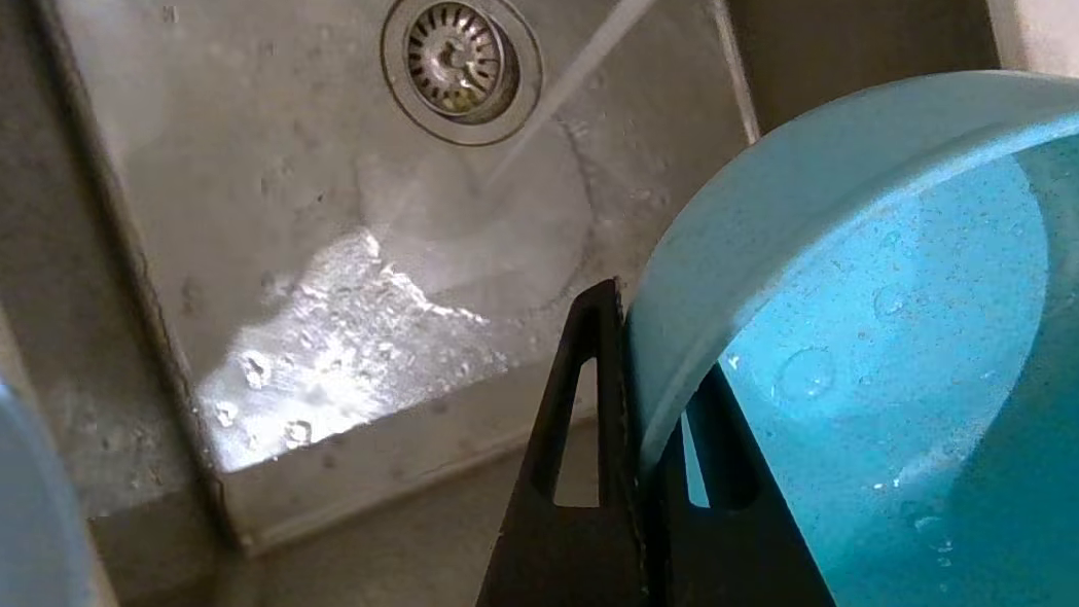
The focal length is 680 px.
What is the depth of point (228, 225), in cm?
40.3
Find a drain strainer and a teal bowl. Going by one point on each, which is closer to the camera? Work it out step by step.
Drain strainer: at (459, 50), depth: about 47.1 cm
Teal bowl: at (934, 269), depth: about 14.3 cm
Comparison: 14.3 < 47.1
Closer: teal bowl
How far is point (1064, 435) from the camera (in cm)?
14.3
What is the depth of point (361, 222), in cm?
43.7
